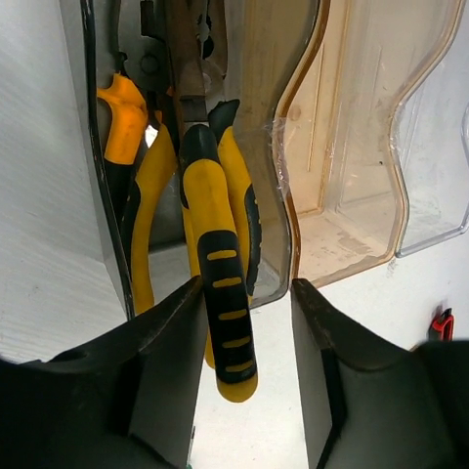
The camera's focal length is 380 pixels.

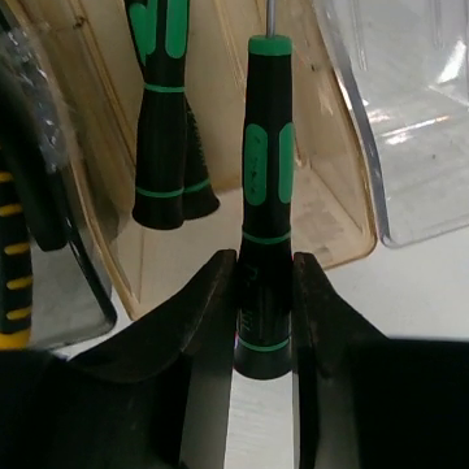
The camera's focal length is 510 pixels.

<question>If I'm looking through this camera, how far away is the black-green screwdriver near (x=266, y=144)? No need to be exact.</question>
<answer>12 cm</answer>
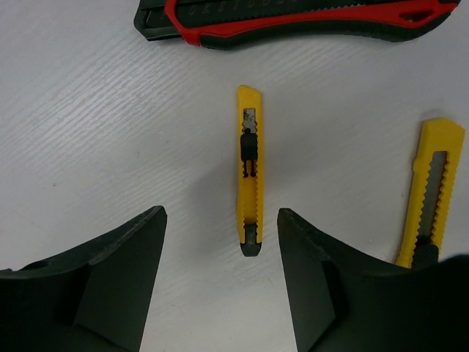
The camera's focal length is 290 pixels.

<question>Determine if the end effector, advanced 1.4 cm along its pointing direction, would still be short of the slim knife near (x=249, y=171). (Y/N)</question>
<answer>Y</answer>
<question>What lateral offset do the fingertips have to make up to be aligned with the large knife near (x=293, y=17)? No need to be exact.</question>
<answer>right by 3 cm</answer>
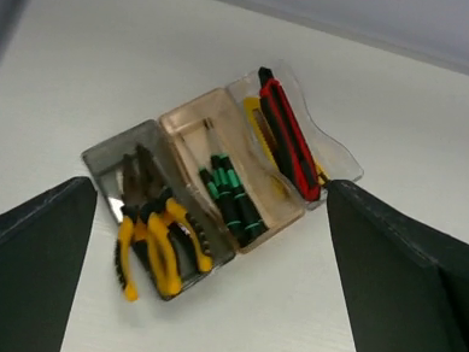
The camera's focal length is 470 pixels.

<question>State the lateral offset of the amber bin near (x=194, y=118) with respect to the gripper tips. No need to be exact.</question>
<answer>left by 3 cm</answer>
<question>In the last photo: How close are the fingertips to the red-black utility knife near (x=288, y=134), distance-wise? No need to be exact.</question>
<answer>37 cm</answer>
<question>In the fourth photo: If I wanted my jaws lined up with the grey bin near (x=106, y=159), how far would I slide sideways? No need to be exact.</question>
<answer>left by 12 cm</answer>
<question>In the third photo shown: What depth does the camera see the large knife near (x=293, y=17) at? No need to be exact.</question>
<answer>13 cm</answer>
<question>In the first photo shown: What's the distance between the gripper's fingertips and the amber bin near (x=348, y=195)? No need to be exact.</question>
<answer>13 cm</answer>
